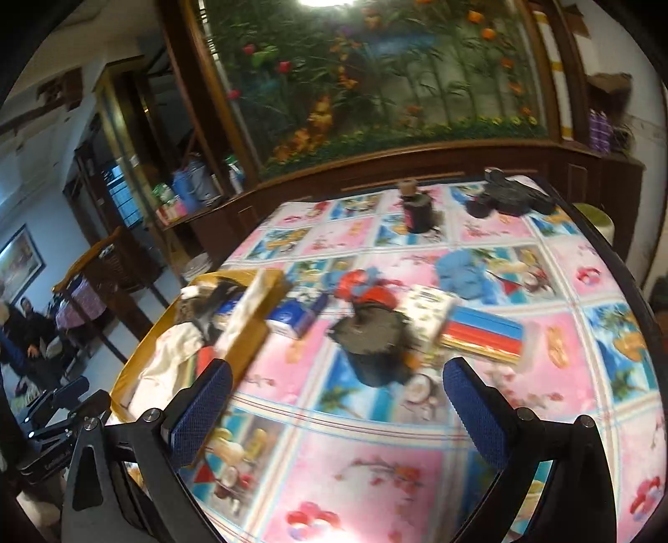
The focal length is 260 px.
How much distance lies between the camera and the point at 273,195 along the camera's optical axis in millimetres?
1509

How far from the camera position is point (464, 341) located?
0.220 metres

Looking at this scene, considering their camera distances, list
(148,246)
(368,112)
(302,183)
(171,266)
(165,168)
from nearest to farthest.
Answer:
(368,112), (302,183), (165,168), (171,266), (148,246)

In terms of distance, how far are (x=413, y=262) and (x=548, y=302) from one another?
20.3 centimetres

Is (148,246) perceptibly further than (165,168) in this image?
Yes

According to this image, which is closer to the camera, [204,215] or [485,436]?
[485,436]

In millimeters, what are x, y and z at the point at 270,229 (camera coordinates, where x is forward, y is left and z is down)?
(643, 177, -149)

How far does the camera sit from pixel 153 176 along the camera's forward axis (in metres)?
1.664

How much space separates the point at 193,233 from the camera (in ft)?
6.365

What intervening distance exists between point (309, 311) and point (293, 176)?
1275 millimetres

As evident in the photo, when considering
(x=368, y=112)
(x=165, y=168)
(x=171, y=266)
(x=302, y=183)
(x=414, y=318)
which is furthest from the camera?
(x=171, y=266)

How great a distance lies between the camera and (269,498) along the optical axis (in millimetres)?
163

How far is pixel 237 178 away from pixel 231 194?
122 millimetres

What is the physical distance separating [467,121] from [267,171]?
1212 mm

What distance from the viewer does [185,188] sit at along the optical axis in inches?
59.63

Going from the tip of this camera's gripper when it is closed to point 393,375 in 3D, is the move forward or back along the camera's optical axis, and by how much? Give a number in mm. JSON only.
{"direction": "forward", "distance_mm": 97}

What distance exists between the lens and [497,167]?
100.5cm

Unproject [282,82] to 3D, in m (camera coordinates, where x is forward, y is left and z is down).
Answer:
(1.076, 0.312, -1.133)

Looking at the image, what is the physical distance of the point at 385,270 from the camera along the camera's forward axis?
370 millimetres

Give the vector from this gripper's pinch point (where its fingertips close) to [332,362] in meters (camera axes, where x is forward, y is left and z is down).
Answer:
(0.143, 0.008, 0.045)

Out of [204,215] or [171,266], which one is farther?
[171,266]

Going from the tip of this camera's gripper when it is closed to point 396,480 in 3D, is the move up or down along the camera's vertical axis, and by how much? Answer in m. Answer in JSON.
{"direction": "down", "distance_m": 0.114}

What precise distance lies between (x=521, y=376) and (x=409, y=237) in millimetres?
302

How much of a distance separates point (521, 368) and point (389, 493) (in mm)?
160

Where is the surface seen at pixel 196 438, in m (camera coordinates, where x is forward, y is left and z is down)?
(0.068, 0.049, 0.053)

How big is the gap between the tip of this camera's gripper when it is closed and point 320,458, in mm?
128

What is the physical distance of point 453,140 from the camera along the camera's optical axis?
104.5 centimetres
